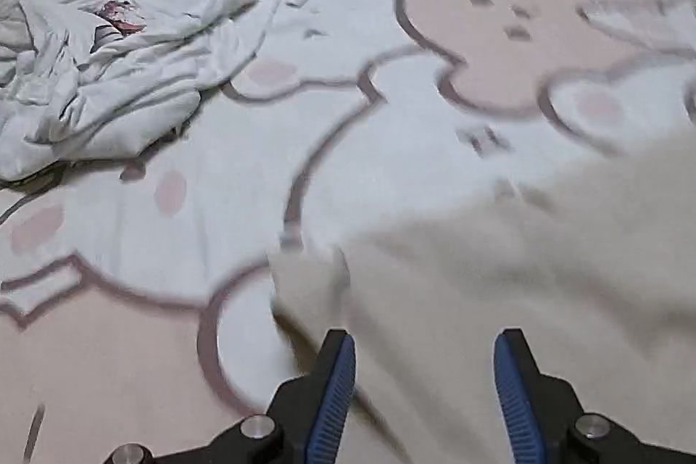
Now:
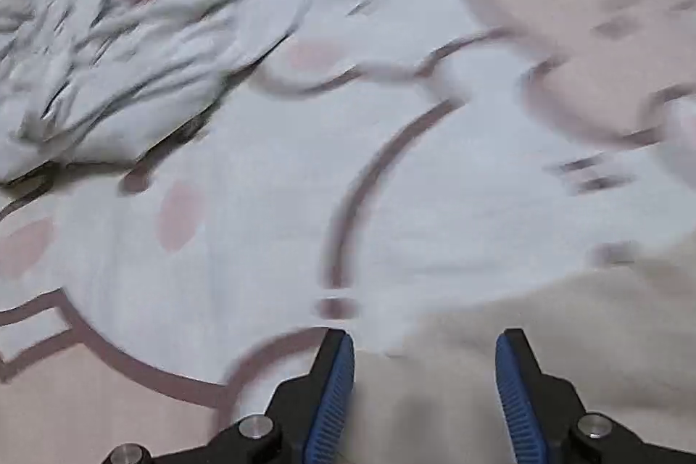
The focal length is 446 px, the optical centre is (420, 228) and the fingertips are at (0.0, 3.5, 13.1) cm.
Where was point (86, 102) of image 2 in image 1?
[93, 110]
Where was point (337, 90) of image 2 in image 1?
[290, 98]
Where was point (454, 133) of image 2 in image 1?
[378, 121]
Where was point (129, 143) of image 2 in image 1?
[129, 142]
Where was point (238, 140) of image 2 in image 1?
[214, 137]
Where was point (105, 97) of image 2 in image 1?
[109, 106]
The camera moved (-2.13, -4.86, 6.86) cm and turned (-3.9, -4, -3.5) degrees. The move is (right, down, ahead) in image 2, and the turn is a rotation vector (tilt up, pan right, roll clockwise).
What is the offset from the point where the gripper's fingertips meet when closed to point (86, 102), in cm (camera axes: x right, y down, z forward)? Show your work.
In image 1: (93, 110)
Lens distortion: too large to triangulate
Depth by eye: about 21.7 cm
Right of the camera: about -21.3 cm
Down from the camera: about -8.0 cm
Offset = (right, down, depth) - fingertips = (-21.3, -8.0, 21.7) - (0.0, 3.5, 13.1) = (-21.3, -11.5, 8.6) cm
Would the fingertips close on that exact spot? no
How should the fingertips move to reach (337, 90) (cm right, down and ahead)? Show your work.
In image 1: (290, 98)
Lens distortion: too large to triangulate
Depth by eye: about 27.7 cm
Right of the camera: about -5.4 cm
Down from the camera: about -8.9 cm
Offset = (right, down, depth) - fingertips = (-5.4, -8.9, 27.7) - (0.0, 3.5, 13.1) = (-5.4, -12.4, 14.6) cm
Would the fingertips close on that exact spot? no
